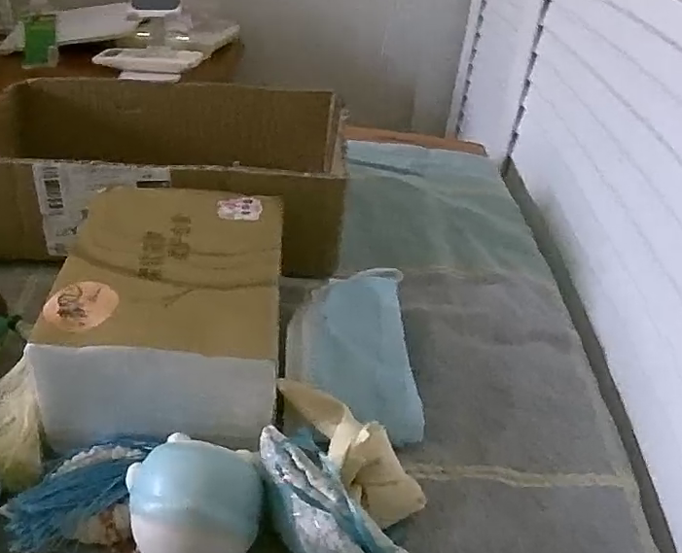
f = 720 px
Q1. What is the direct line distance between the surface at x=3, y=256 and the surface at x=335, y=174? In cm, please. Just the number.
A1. 19.5

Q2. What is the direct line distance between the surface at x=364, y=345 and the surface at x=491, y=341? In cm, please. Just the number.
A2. 8.5

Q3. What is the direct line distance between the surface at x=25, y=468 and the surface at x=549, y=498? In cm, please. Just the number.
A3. 21.5

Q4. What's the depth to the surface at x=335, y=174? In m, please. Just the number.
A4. 0.382

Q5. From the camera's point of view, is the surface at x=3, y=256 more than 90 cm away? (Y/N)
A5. N.

